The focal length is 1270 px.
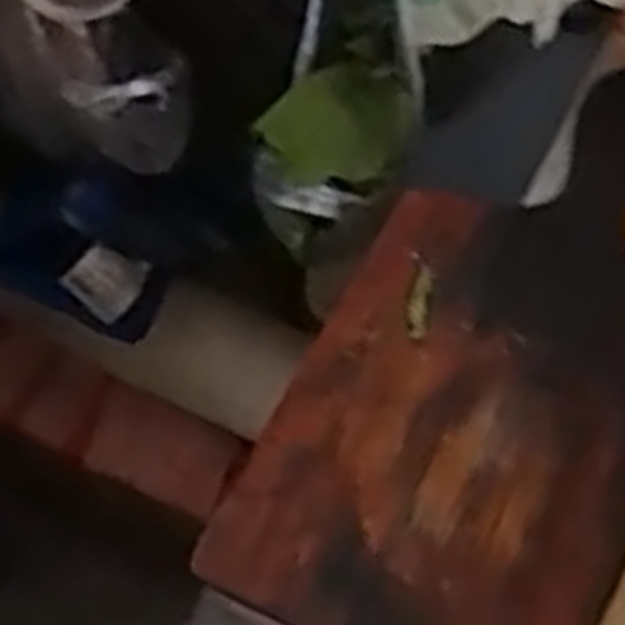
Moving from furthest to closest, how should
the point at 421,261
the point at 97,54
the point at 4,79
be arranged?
the point at 4,79, the point at 97,54, the point at 421,261

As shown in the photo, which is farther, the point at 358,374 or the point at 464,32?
the point at 464,32

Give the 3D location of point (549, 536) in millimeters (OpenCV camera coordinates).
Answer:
(110, 104, 577)

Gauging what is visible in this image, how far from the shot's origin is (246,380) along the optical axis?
1.18 m

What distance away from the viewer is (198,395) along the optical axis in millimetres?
1196

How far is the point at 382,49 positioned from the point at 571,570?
14.94 inches

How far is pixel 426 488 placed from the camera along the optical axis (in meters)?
0.59

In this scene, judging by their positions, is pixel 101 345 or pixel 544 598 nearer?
pixel 544 598

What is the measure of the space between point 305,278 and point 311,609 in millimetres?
658

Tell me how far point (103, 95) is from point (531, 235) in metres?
0.33

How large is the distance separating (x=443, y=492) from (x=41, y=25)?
18.90 inches

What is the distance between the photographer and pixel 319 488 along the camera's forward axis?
57.8 centimetres

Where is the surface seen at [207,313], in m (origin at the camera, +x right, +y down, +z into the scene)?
(-0.097, 0.002, 1.190)

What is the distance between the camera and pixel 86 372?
1.23m

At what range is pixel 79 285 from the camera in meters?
1.07

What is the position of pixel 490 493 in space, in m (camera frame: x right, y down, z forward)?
(0.082, 0.084, 0.581)

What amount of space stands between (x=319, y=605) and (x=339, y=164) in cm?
29.4

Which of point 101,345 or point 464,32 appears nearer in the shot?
point 464,32

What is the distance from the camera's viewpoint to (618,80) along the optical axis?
0.69 metres

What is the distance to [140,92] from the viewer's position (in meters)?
0.84

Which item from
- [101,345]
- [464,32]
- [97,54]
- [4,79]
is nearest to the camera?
[464,32]

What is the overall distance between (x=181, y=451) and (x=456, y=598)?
0.67 meters

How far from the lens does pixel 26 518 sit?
51.18 inches
